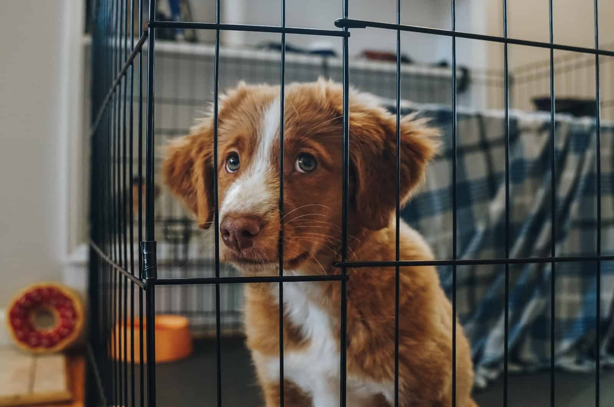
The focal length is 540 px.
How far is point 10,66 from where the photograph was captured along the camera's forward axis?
2.16 metres

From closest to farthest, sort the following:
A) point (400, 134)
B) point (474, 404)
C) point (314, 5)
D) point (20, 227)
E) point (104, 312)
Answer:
point (400, 134) < point (474, 404) < point (104, 312) < point (20, 227) < point (314, 5)

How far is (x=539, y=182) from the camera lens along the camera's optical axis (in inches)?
75.5

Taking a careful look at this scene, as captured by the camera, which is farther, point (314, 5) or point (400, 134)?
point (314, 5)

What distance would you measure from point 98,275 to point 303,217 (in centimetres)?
116

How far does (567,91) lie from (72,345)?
301 centimetres

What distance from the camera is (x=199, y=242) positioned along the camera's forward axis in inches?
73.2

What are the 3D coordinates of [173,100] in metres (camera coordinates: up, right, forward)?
(0.45, -0.59, 2.40)

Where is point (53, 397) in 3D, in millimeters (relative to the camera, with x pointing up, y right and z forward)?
(-574, -749, 1610)

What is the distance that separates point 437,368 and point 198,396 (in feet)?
2.73

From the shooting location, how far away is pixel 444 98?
2.98 metres

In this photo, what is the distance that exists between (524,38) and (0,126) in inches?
107

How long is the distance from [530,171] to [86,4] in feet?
6.22

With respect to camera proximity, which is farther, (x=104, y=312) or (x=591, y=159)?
(x=591, y=159)

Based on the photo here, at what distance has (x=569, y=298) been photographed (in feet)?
6.27

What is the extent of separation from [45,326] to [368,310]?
1.79 m

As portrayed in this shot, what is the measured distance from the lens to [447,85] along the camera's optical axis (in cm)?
297

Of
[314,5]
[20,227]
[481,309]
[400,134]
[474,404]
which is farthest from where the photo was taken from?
[314,5]

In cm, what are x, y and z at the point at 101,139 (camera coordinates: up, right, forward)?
(18, -58, 154)

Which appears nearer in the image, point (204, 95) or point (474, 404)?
point (474, 404)

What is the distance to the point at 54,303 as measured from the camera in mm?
2104

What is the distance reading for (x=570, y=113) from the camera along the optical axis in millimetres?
2732

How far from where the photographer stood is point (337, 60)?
2.55m
